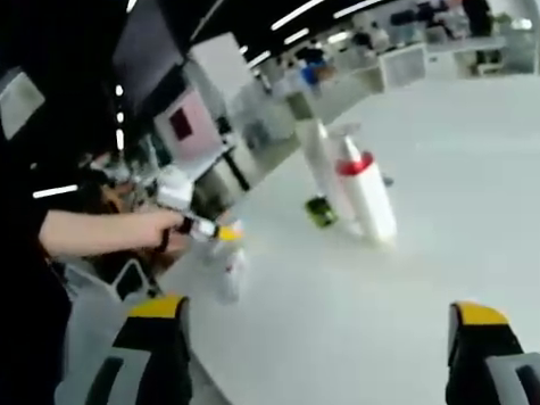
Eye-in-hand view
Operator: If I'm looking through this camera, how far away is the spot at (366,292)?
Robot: 25.5 cm
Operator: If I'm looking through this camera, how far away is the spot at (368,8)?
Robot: 306.3 cm
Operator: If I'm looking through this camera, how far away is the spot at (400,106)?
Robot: 70.3 cm
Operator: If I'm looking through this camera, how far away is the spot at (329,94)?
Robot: 269.4 cm
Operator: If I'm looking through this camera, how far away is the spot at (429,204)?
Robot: 30.3 cm
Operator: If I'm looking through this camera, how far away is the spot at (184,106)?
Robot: 79.0 cm
